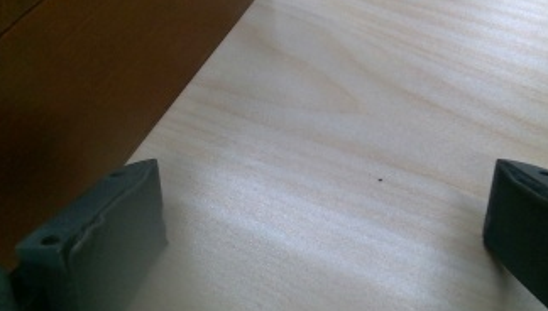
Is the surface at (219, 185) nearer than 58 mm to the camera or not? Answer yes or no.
no
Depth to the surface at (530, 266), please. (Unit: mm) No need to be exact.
approx. 74 mm
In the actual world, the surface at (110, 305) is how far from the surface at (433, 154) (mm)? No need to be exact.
approx. 97 mm
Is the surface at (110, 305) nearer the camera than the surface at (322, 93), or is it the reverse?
the surface at (110, 305)
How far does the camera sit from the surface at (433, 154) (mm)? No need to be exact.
approx. 114 mm
